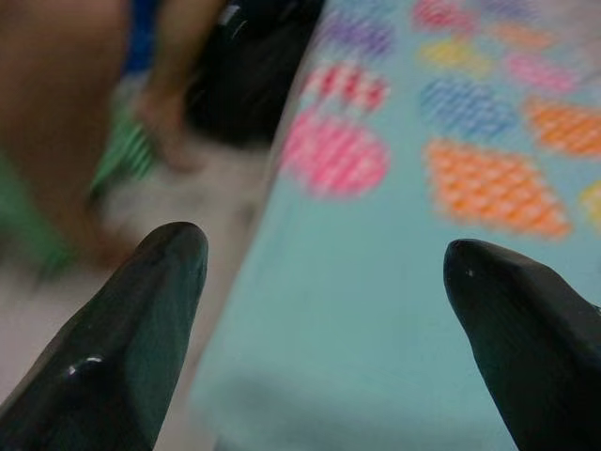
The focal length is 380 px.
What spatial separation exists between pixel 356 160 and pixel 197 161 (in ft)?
2.186

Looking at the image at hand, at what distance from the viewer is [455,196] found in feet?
1.299

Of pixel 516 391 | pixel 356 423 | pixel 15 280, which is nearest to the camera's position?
pixel 516 391

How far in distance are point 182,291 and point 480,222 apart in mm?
354

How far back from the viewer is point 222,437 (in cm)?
24.6

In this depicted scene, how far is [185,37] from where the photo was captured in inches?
30.83

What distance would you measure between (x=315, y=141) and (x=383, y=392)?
26.7cm

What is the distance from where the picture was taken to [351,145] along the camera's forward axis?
42.8 centimetres

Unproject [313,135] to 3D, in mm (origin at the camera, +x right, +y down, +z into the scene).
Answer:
(10, -101, 425)

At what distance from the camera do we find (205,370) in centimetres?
24.9

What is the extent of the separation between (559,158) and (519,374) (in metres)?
0.517

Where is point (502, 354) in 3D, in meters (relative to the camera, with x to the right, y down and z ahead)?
(0.040, 0.026, 0.076)

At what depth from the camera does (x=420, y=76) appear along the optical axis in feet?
1.898

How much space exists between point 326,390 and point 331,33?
0.573m

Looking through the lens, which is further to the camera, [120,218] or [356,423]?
[120,218]

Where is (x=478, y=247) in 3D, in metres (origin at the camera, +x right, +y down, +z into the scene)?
(0.041, 0.005, 0.090)

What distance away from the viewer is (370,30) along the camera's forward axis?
663 millimetres

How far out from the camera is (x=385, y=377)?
25.3cm

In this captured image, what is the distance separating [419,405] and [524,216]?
0.247m

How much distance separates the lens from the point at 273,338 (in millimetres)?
259

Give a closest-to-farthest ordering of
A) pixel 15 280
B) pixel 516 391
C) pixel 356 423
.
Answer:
pixel 516 391
pixel 356 423
pixel 15 280

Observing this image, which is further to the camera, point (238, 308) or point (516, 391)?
point (238, 308)

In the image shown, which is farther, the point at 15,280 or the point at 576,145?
the point at 15,280
